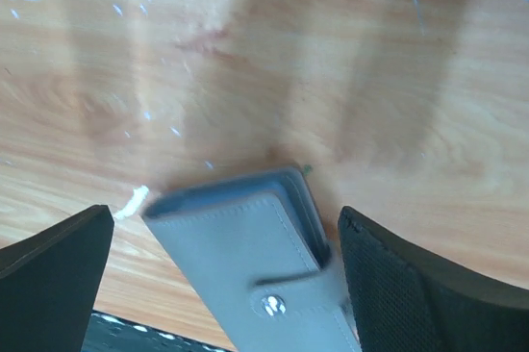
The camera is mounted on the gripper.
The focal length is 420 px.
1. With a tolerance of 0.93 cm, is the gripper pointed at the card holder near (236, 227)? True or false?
False
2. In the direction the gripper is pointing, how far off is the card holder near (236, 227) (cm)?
0.7
